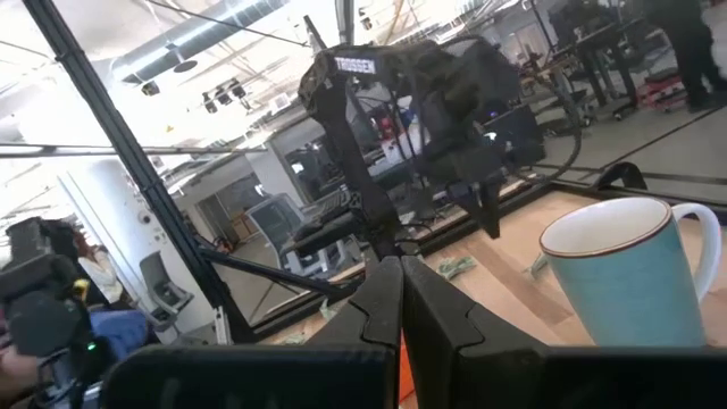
Does the pale blue mug @ [611, 248] lie on the left-hand or right-hand side of the gripper? -> right
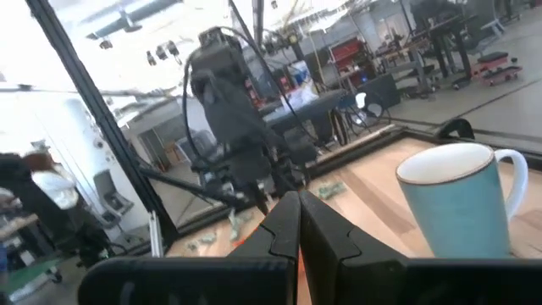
Does the pale blue mug @ [463, 212] lie on the left-hand or right-hand side of the gripper? -> right
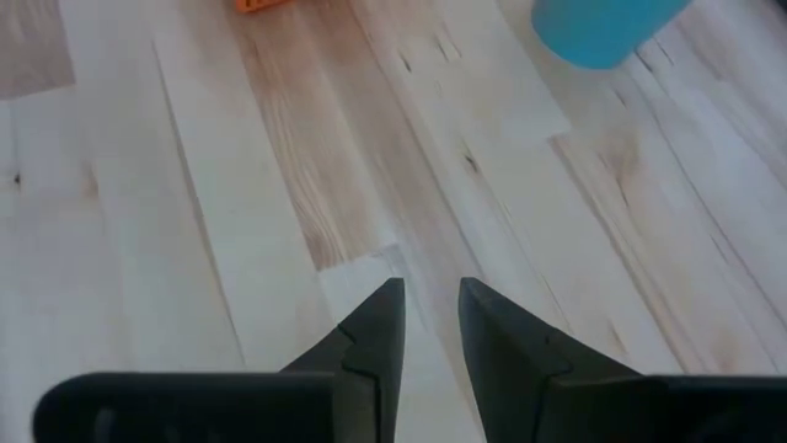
Does the pale blue mug @ [592, 31] lie on the left-hand or right-hand side of the gripper? -> right
